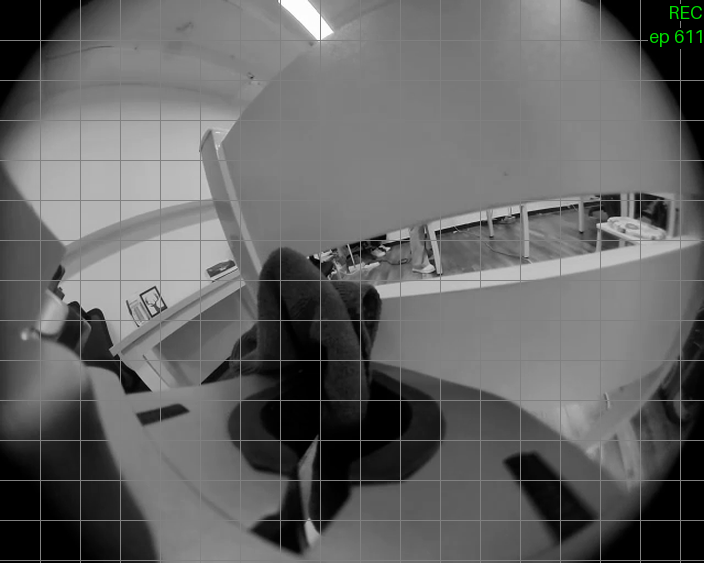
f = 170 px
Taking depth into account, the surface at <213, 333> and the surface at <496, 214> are 4.14 meters apart.
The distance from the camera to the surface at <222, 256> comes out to 1.42 meters.
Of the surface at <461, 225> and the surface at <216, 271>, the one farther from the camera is the surface at <461, 225>.
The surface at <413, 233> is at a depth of 1.60 meters.
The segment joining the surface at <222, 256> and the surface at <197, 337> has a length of 0.79 meters.
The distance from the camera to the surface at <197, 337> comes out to 1.13 meters.
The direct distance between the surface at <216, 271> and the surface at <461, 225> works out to 3.30 meters.
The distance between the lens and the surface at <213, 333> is 1.26 meters.
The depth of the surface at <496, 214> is 2.13 meters.
